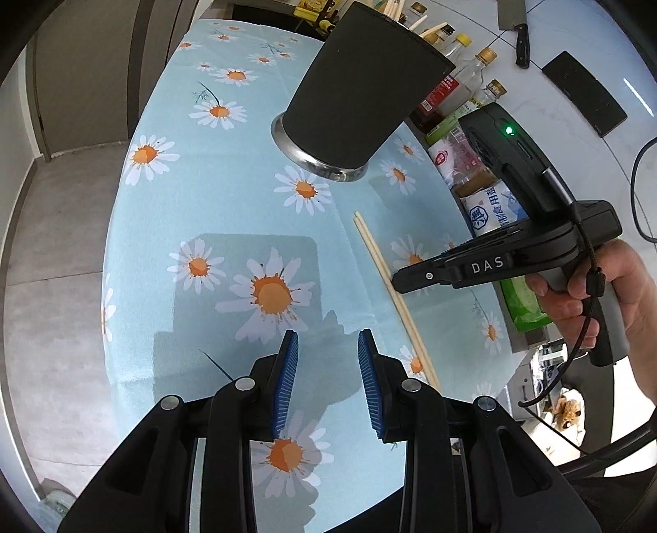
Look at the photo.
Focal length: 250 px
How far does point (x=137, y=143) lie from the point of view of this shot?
approx. 150 mm
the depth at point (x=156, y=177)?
approx. 151 mm
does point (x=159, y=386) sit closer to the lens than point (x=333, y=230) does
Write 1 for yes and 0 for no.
1
